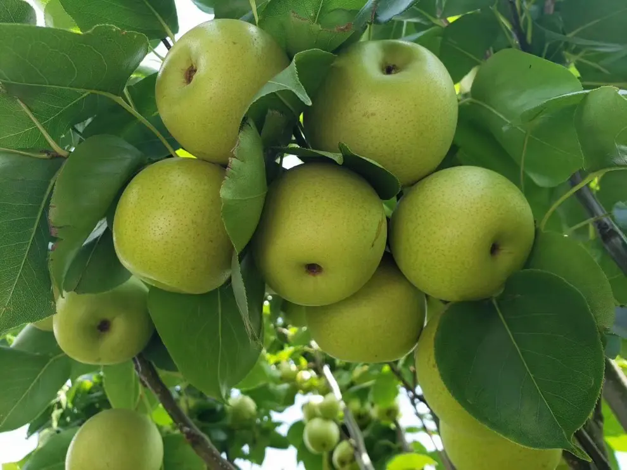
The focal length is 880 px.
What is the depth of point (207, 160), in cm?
46.0
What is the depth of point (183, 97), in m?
0.442
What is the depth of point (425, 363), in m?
0.491
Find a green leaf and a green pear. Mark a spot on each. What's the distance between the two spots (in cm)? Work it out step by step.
Green leaf: at (525, 360), depth ≈ 44.8 cm
Green pear: at (387, 107), depth ≈ 45.1 cm
Offset across the image ≈ 14.7 cm
Depth offset = 45.1 - 44.8 = 0.3 cm
Total distance = sqrt(offset across the image^2 + depth offset^2) = sqrt(14.7^2 + 0.3^2) = 14.7 cm
